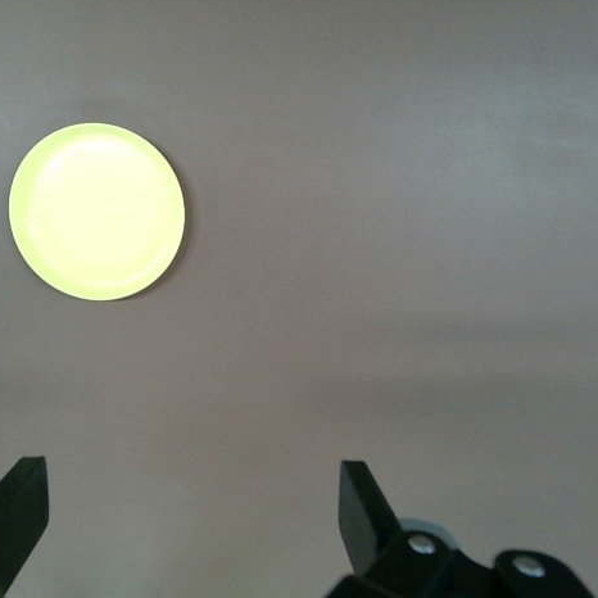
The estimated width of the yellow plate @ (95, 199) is 18.4 centimetres.
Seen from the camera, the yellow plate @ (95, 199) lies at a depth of 53.0 centimetres.
